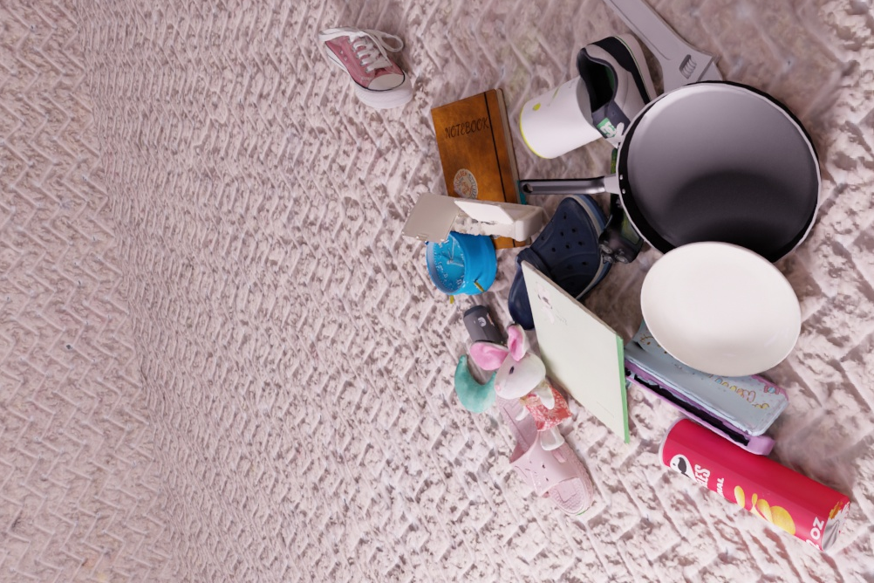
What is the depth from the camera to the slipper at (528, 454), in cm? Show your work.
Opposite edges: (495, 403), (591, 506)
Actual size across the line of sight ≈ 21.8 cm
Apparent size = √((591 - 495)² + (506 - 403)²) = 141 px
Focal length ≈ 800 px
Distance = focal length × actual size / apparent size = 800 × 21.8 / 141 = 123.7 cm
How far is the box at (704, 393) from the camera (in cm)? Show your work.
Opposite edges: (624, 346), (774, 421)
Actual size across the line of sight ≈ 20.7 cm
Apparent size = √((774 - 624)² + (421 - 346)²) = 168 px
Distance = focal length × actual size / apparent size = 800 × 20.7 / 168 = 98.6 cm
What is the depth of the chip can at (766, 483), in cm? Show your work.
Opposite edges: (664, 439), (840, 527)
Actual size across the line of sight ≈ 23.7 cm
Apparent size = √((840 - 664)² + (527 - 439)²) = 197 px
Distance = focal length × actual size / apparent size = 800 × 23.7 / 197 = 96.2 cm
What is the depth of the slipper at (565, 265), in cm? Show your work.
Opposite edges: (603, 210), (513, 321)
Actual size across the line of sight ≈ 19.7 cm
Apparent size = √((603 - 513)² + (321 - 210)²) = 143 px
Distance = focal length × actual size / apparent size = 800 × 19.7 / 143 = 110.2 cm
